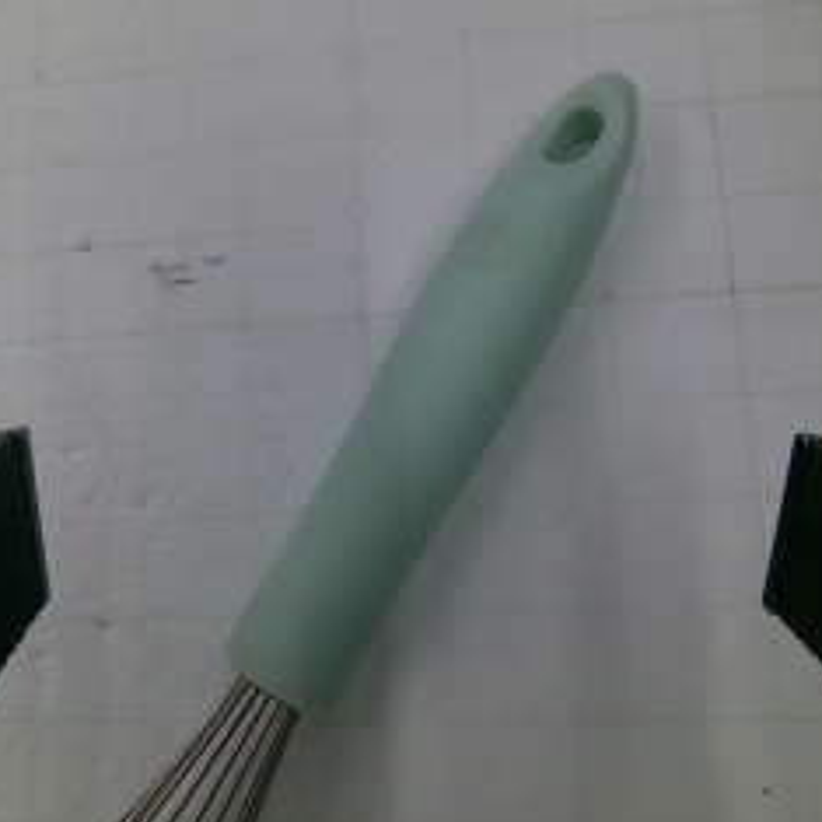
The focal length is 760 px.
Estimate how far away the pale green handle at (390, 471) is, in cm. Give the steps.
Actual span ≈ 2.2 cm
Opposite edges: (341, 443), (450, 505)
Apparent span = sqrt((450 - 341)^2 + (505 - 443)^2) = 125 px
Distance = focal length * actual span / apparent span = 760 * 2.2 / 125 = 13.4 cm
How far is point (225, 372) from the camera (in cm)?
15.6
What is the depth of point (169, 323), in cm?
15.9
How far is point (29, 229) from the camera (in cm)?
16.5
